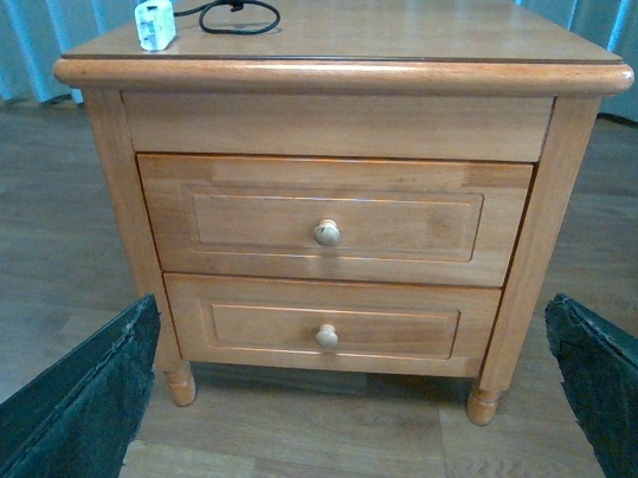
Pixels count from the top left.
Taken left-right from the claw, the drawer at [414, 223] is located 0.099 metres right.
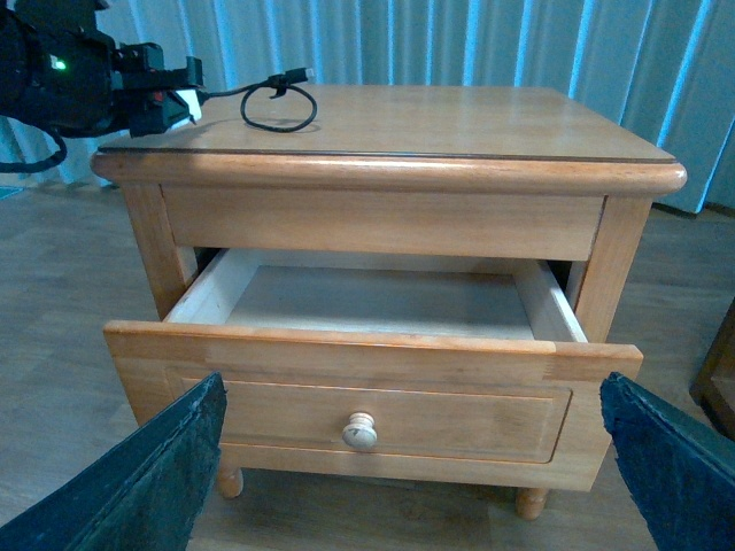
Taken left-right from the claw, the drawer at [471, 364] is located 0.061 metres right.
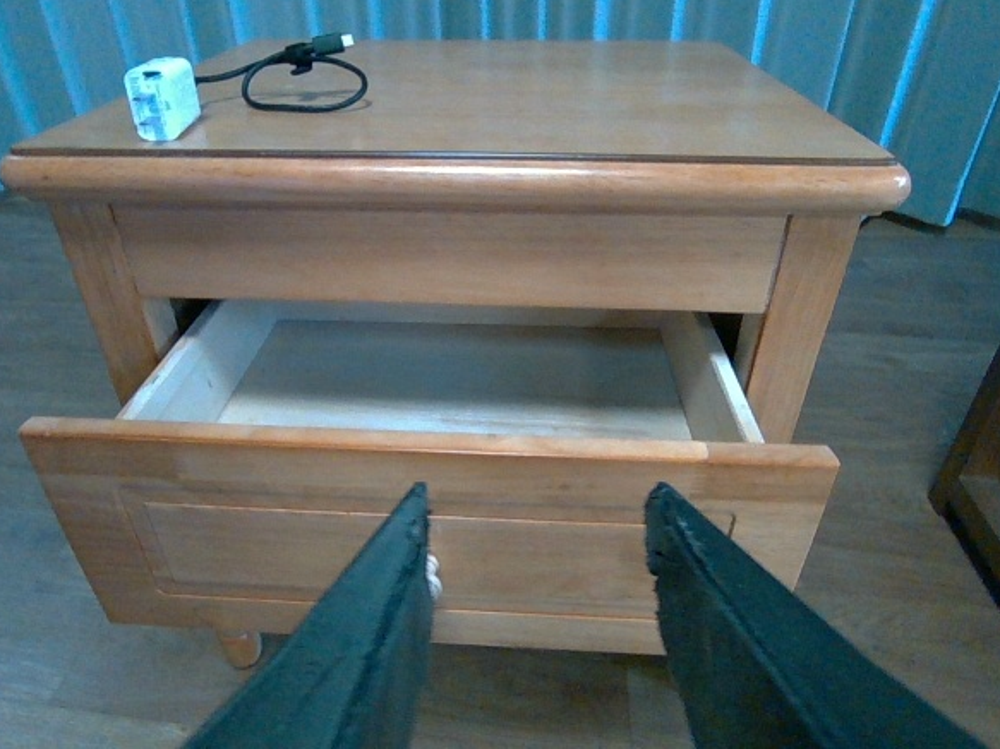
Taken left-right from the claw, the drawer at [213, 508] is located 0.133 metres left.
